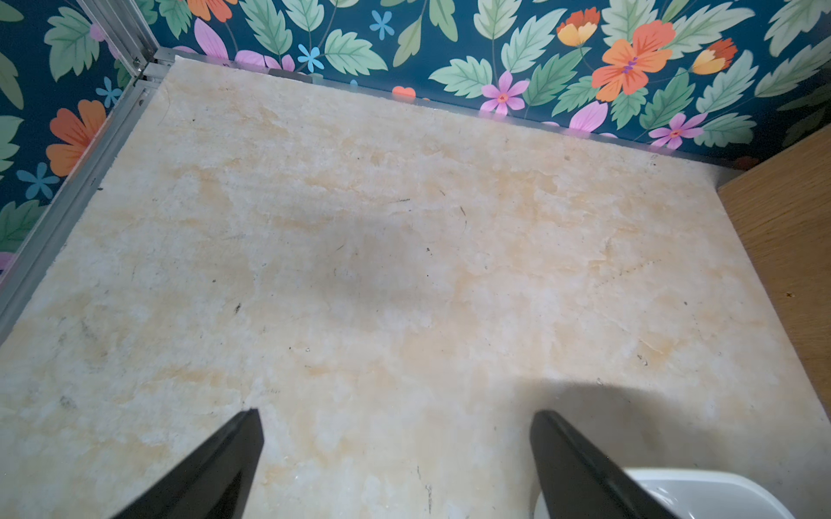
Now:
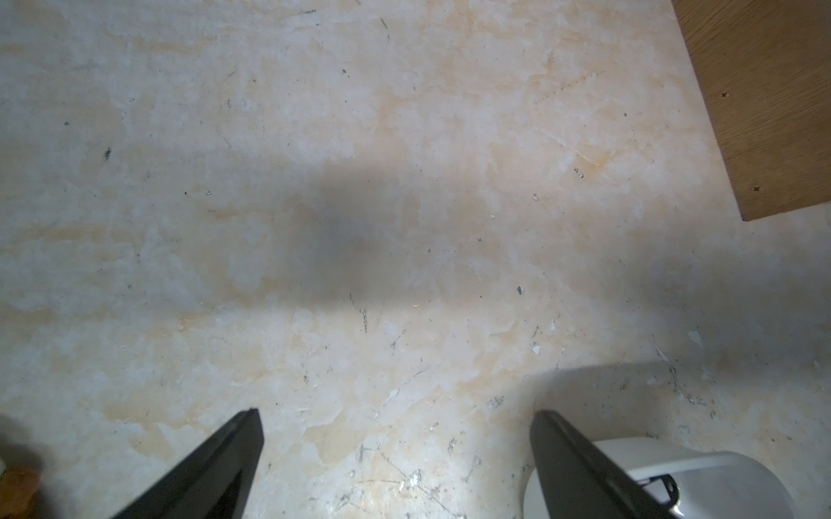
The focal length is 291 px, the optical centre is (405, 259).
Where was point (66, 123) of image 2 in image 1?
[214, 280]
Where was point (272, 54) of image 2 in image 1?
[373, 232]
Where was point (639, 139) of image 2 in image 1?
[702, 330]
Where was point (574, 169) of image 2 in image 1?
[637, 355]
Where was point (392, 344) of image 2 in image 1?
out of view
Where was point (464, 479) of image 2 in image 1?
out of view
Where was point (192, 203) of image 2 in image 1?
[294, 359]
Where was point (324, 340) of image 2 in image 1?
out of view
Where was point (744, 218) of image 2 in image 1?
out of view
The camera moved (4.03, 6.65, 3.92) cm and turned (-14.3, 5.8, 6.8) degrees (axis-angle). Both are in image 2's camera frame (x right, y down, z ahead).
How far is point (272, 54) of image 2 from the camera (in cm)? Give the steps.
In image 1: (373, 232)
Lens distortion: small, but non-square pixels can throw off triangulation
Depth by eye ≈ 24.0 cm
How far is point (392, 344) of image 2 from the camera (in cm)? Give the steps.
In image 1: out of view, so can't triangulate
Depth by eye ≈ 21.6 cm
